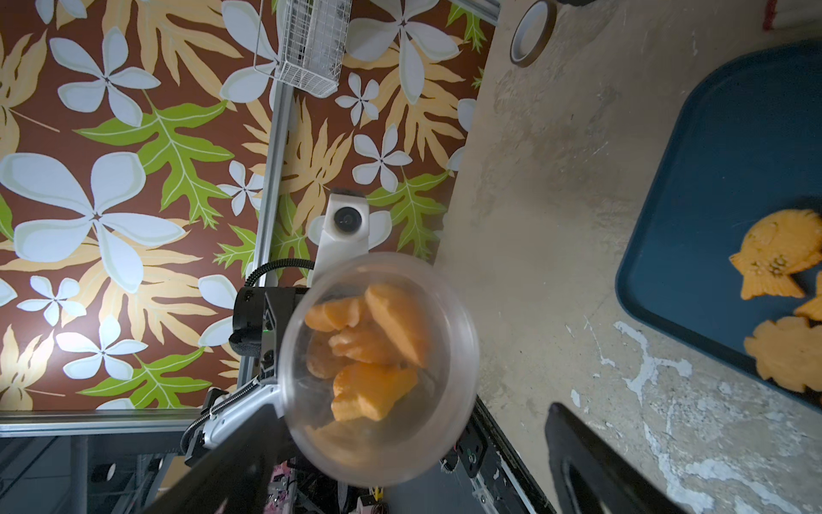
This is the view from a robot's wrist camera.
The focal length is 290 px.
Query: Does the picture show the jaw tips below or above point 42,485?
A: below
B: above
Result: B
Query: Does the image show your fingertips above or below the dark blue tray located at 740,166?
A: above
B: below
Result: B
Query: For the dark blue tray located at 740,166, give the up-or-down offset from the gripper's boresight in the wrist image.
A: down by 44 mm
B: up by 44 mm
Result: B
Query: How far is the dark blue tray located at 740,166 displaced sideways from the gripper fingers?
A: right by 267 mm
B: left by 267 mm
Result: A
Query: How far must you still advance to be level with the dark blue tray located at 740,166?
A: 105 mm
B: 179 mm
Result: B
